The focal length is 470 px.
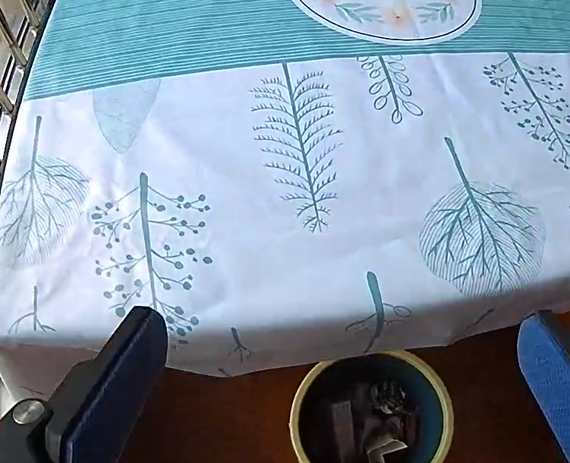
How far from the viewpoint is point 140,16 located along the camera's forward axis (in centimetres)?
39.6

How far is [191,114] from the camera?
347mm

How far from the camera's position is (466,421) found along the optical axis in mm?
843

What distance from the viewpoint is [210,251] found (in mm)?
302

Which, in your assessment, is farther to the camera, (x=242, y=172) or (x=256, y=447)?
(x=256, y=447)

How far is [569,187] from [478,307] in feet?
0.409

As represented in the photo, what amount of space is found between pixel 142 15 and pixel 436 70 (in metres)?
0.277

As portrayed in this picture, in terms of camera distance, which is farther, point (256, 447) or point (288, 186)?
point (256, 447)

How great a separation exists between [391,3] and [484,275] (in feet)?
0.897

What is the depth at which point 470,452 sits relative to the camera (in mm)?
815

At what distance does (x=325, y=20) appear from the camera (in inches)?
15.33

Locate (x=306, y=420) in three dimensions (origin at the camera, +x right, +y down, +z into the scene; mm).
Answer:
(26, 284, 666)

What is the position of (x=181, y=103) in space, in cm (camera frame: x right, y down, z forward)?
(-8.3, -9.8, 35.2)

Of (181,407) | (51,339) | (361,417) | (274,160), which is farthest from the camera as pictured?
(181,407)

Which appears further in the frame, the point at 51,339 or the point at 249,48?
the point at 249,48

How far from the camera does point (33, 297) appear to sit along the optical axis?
289 mm

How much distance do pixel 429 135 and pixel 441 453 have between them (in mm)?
501

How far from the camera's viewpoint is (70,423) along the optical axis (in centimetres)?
8.3

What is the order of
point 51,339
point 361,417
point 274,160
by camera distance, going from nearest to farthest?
point 51,339 < point 274,160 < point 361,417

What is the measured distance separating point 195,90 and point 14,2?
71.6 centimetres

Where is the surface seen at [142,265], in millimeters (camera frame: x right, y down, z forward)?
(-94, 23, 299)

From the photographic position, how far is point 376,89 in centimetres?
35.6

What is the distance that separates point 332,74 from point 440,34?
118 mm
